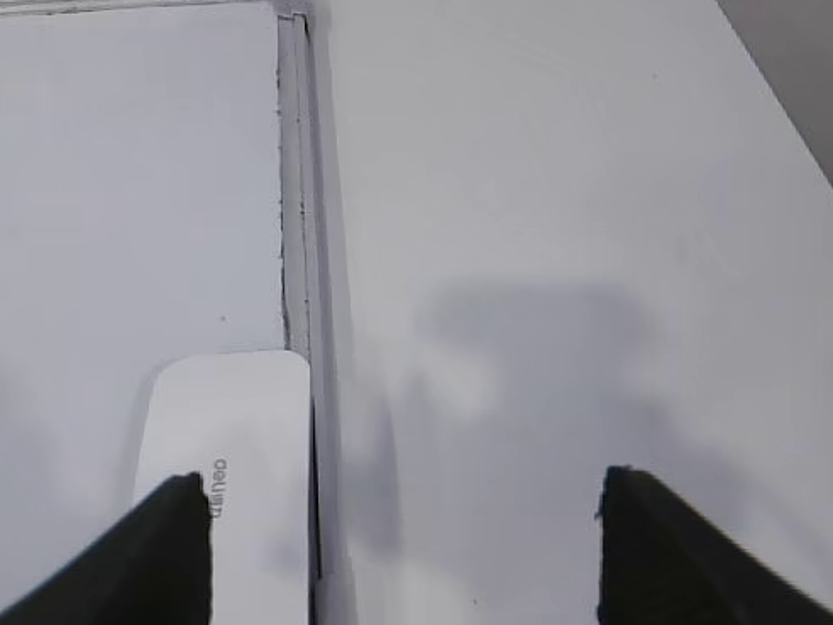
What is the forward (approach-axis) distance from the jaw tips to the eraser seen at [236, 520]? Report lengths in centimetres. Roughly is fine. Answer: Only counting the approach direction, the eraser seen at [236, 520] is forward of the fingertip plane by 14 centimetres.
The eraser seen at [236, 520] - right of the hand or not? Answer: no
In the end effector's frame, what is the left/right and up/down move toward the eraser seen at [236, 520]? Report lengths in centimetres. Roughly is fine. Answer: To line the gripper up with the eraser seen at [236, 520] in its own frame, it should move 5 centimetres left and 10 centimetres down.
